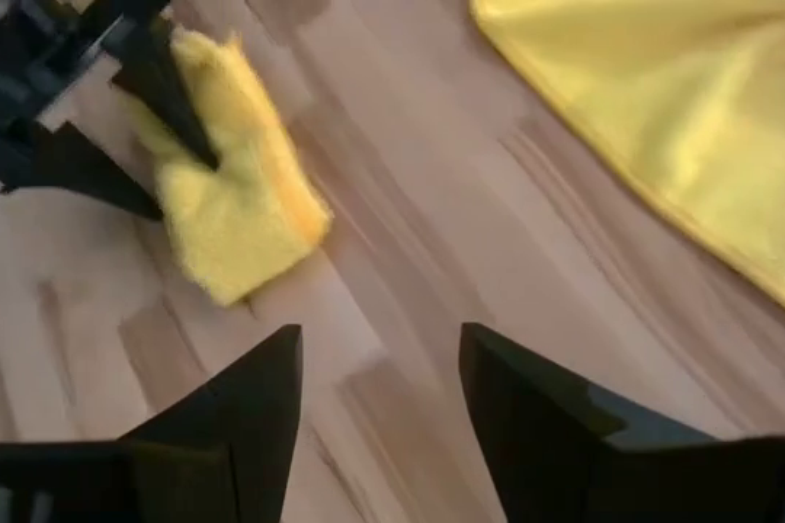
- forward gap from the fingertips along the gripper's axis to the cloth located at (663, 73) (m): 0.143
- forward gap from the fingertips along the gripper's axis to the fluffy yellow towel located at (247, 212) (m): 0.143
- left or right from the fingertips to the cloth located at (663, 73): right
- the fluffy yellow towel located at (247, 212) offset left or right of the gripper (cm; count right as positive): -5.8
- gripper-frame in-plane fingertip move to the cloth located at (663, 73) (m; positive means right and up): (0.143, 0.063)
